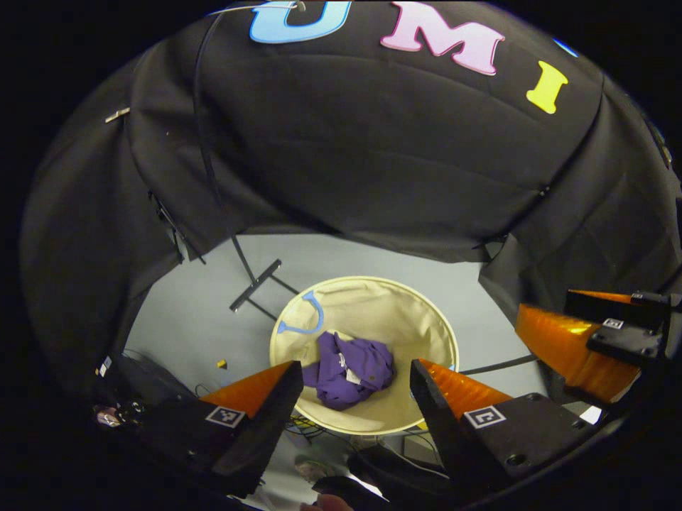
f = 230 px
which one closer to camera, the spot at pixel (481, 332) or the spot at pixel (332, 91)?
The spot at pixel (332, 91)

Verify: the spot at pixel (275, 317) has smaller depth from the camera than the spot at pixel (359, 412). (Y/N)
N

If you stretched a string from the spot at pixel (332, 91) straight to the spot at pixel (275, 317), how long would it be (m)?
0.889 m

Identify whichever of the spot at pixel (447, 285) and the spot at pixel (347, 389) lies farther from the camera.
The spot at pixel (447, 285)

